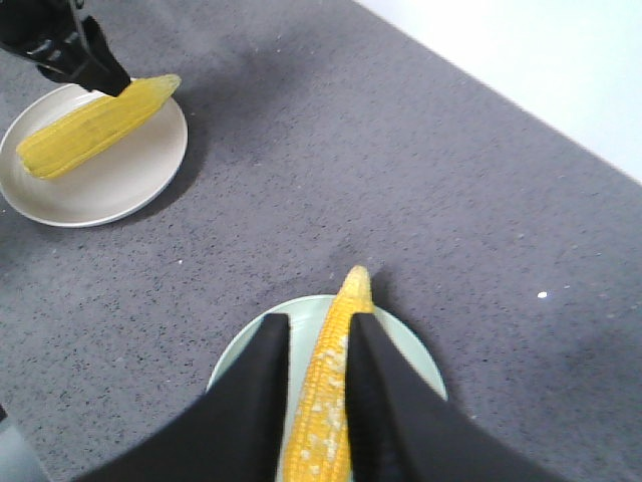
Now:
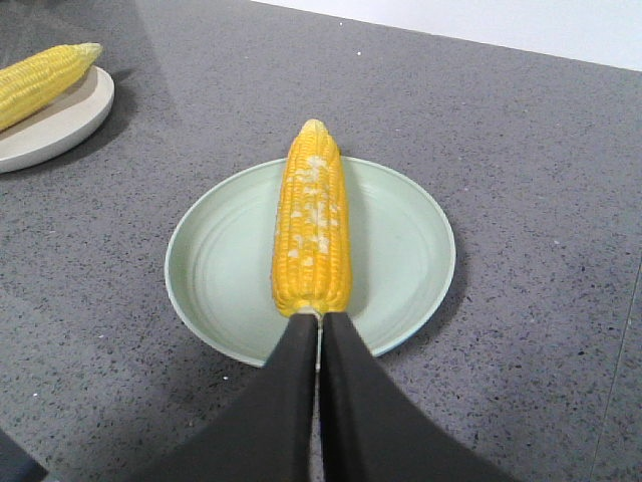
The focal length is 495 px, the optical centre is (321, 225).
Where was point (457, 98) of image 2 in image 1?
[519, 227]
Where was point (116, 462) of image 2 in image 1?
out of view
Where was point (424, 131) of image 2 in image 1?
[471, 267]
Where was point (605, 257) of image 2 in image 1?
out of view
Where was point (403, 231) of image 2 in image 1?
hidden
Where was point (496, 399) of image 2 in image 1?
out of view
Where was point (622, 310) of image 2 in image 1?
out of view
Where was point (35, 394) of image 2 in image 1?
out of view
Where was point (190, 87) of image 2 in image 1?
[258, 135]
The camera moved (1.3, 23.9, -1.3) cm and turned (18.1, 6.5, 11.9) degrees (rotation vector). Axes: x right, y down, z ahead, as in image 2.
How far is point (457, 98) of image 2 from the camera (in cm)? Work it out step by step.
Same point in image 1: (519, 227)
Lens distortion: small
With the camera's turn undone = (519, 227) rotated by (-18.1, -6.5, -11.9) degrees = (475, 348)
Shift in y = 348 − 98 = 250 px
Pixels from centre = 348 − 225 = 123 px
Depth = (focal length × move down − pixels from centre × move ahead) ÷ shift = (495 × 23.9 − 123 × (-1.3)) ÷ 250 = (11830.5 − (-159.9)) ÷ 250 = 11990.4 ÷ 250 = 48.0 cm
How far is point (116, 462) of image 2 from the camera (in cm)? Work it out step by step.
Same point in image 1: out of view, so can't triangulate
Estimated depth ≈ 25.8 cm
